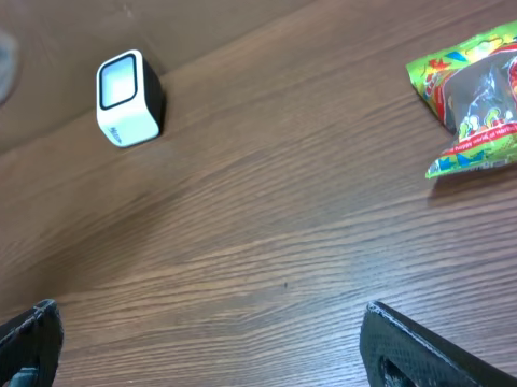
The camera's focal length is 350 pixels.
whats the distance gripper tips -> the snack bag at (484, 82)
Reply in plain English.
The snack bag is 0.311 m away.
